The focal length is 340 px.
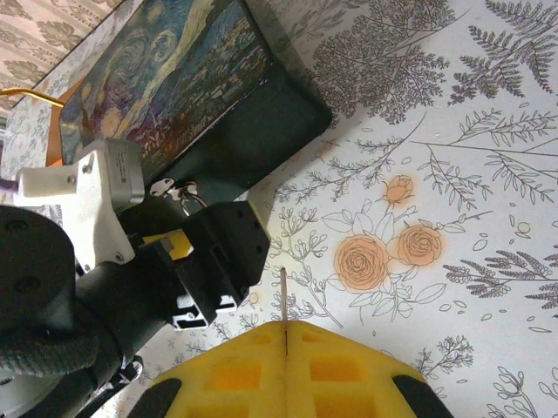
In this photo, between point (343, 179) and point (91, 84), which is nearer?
point (343, 179)

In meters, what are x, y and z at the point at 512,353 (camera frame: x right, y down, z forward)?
(0.124, 0.078, 0.180)

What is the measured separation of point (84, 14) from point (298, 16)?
1.450 feet

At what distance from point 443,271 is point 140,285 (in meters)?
0.180

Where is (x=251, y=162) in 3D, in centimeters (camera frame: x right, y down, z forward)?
(-2.3, -3.6, 26.5)

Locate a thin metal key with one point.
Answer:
(283, 296)

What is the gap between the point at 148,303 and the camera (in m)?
0.196

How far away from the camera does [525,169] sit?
191 millimetres

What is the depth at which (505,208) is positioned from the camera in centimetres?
19.3

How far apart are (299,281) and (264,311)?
0.040m

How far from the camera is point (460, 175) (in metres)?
0.210

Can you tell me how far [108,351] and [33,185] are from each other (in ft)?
0.356

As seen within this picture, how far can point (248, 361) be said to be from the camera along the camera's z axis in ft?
0.233

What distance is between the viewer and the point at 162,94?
0.255m

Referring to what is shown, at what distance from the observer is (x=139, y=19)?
0.300 metres

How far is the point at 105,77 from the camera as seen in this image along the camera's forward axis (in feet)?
1.044

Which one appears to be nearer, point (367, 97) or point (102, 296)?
point (102, 296)
